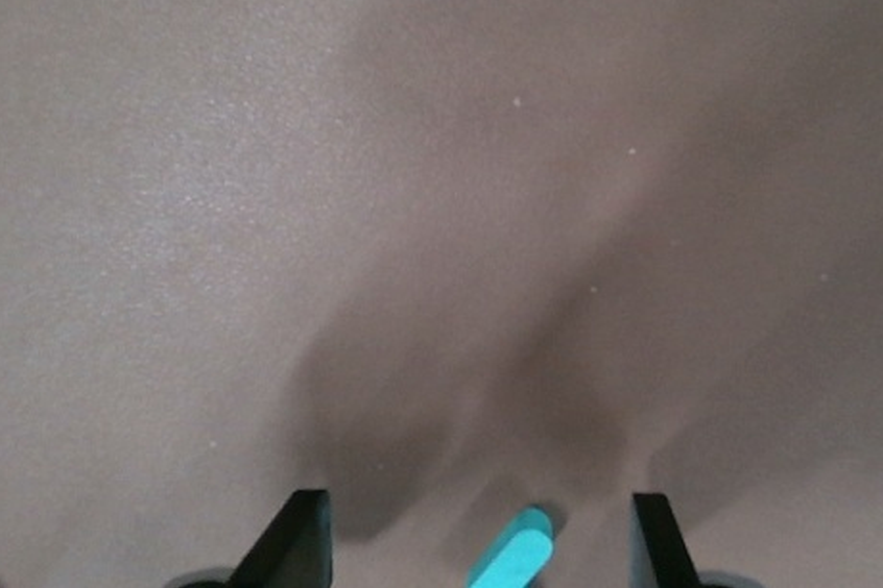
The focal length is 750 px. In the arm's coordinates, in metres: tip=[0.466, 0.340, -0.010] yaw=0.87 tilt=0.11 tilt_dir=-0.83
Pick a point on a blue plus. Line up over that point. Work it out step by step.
Blue plus: at (498, 585)
Spot straight below the gripper: (485, 527)
Offset right in the image ≈ 0.004 m
Offset up in the image ≈ -0.007 m
Image right, in the arm's axes = (cos(yaw), sin(yaw)) = (cos(0.87), sin(0.87)) = (0.645, 0.764)
Image up, in the arm's axes = (-sin(yaw), cos(yaw)) = (-0.764, 0.645)
Move = offset right · image right + offset up · image up = 0.004 · (0.645, 0.764) + (-0.007) · (-0.764, 0.645) = (0.008, -0.001) m
Target = tip + move = (0.466, 0.340) + (0.008, -0.001) = (0.474, 0.339) m
Length of the move = √(0.008² + (-0.001)²) = 0.008 m
Lined up to begin with (within 0.02 m)? 0.008 < 0.02, so yes
